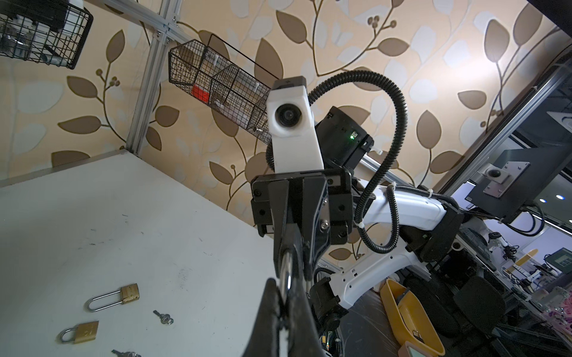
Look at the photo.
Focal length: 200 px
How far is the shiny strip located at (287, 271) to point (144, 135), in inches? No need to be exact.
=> About 34 inches
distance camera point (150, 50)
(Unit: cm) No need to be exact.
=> About 62 centimetres
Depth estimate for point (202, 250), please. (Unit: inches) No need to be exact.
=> About 22 inches
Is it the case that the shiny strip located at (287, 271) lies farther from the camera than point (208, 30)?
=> No
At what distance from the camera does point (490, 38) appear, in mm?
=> About 544 millimetres
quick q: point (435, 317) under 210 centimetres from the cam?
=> Yes
